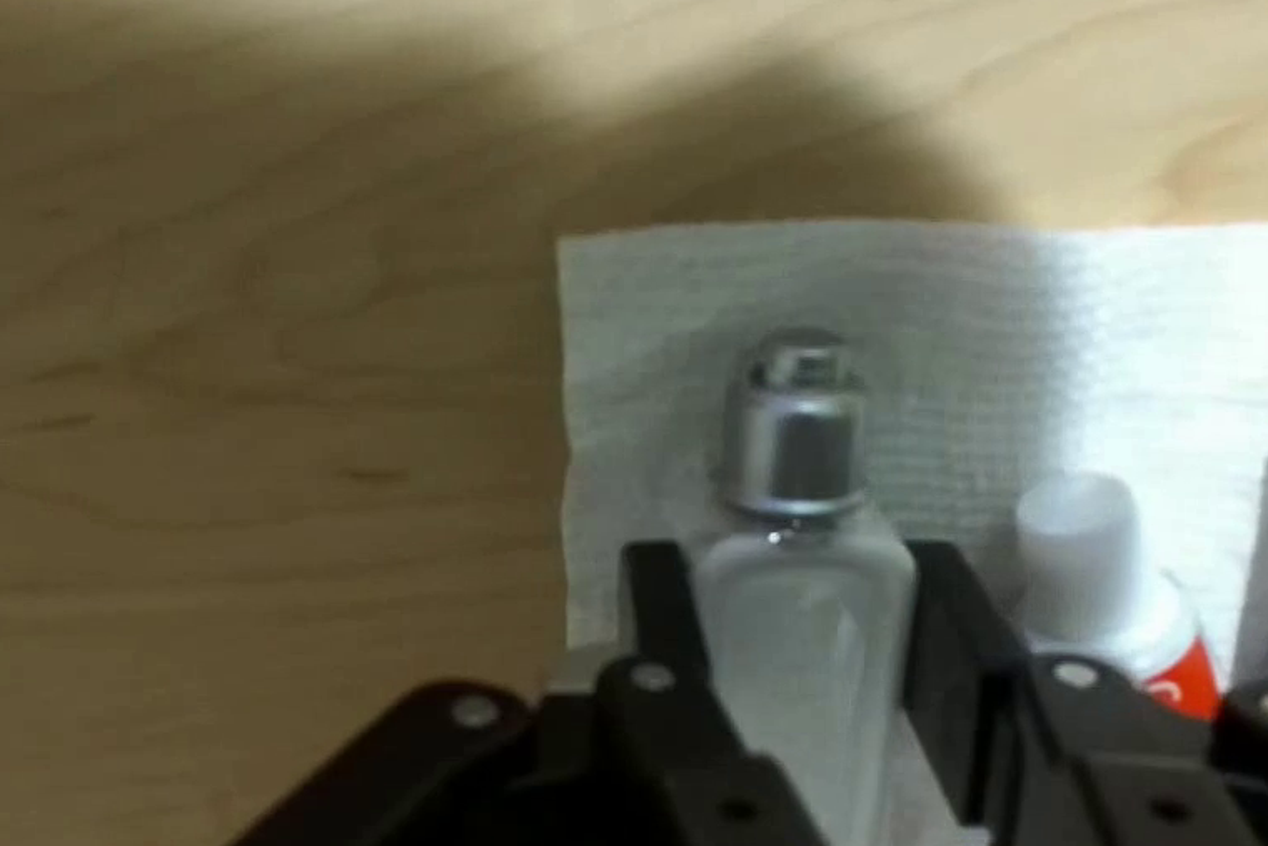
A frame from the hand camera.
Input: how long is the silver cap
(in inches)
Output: 1.0in.
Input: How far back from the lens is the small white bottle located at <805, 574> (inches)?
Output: 6.2in.
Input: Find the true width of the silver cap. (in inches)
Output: 0.7in.
